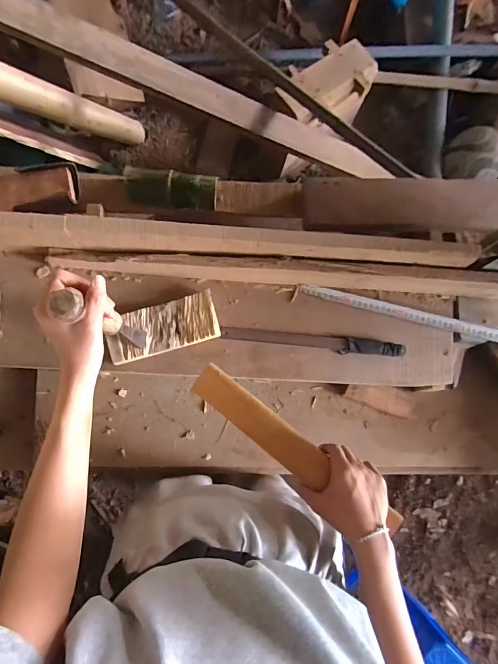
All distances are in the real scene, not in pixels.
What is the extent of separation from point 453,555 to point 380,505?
1172 millimetres

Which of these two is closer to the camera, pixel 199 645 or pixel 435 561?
pixel 199 645

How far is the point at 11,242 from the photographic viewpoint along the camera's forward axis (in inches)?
21.72

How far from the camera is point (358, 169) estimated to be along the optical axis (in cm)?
103.7

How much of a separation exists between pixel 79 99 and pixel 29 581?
1317mm

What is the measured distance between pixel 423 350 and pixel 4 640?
2.114 feet

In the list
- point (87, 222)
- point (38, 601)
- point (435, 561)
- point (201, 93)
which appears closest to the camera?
point (38, 601)

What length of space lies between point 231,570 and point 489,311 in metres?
0.618

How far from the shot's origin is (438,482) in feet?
4.090

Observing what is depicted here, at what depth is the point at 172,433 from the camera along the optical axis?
0.633 metres

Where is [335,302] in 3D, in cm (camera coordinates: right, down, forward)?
(14.5, -4.1, 63.5)

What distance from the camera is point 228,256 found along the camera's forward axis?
560 millimetres

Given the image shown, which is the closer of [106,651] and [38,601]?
[106,651]

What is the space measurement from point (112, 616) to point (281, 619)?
131 mm

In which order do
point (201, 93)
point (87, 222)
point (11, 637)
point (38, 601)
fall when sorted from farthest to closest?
point (201, 93)
point (87, 222)
point (38, 601)
point (11, 637)

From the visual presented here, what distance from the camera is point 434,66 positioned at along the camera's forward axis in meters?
1.513

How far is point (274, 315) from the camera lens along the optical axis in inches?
24.07

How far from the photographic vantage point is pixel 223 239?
1.803 feet

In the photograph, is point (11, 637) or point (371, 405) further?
point (371, 405)

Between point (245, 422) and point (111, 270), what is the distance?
0.334 metres

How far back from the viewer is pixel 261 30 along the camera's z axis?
166.0 cm

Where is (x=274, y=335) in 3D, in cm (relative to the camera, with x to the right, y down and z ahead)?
(4.1, 1.3, 60.4)

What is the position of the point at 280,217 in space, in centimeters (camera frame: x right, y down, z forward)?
(5.5, -19.6, 70.0)
